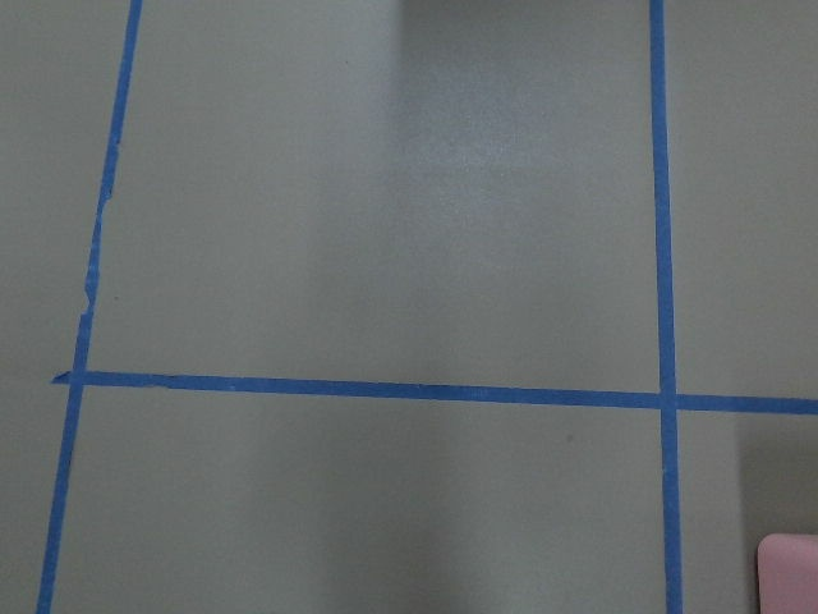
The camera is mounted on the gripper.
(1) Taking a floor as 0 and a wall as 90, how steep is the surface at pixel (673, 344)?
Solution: 0 degrees
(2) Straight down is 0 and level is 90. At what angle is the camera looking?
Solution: 11 degrees
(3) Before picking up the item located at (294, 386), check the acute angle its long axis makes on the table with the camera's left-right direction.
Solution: 2 degrees
